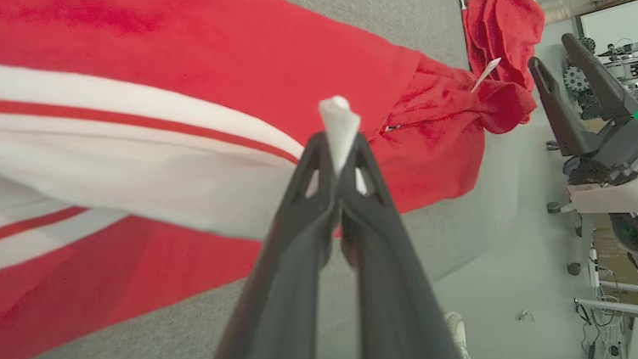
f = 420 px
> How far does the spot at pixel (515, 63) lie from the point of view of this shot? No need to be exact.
455 mm
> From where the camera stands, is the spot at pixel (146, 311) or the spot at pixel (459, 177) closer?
the spot at pixel (146, 311)
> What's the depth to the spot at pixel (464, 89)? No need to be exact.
353 mm
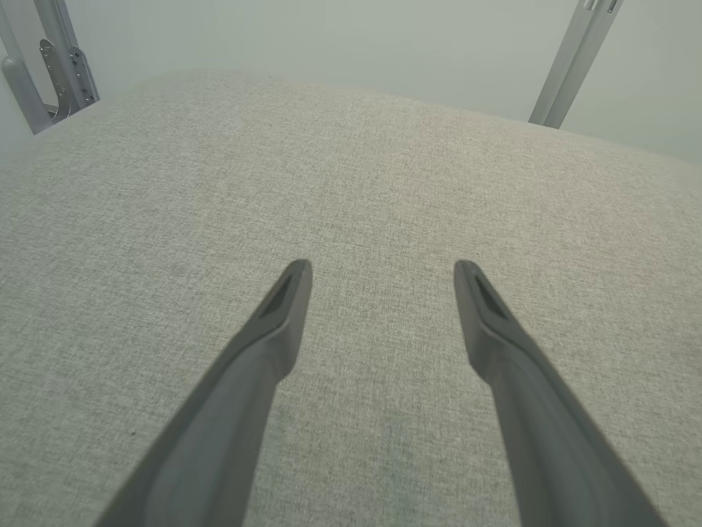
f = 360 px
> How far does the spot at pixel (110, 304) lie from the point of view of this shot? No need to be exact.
177 mm
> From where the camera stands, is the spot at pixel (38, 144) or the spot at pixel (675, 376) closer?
the spot at pixel (675, 376)
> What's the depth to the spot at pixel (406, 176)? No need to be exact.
265 mm
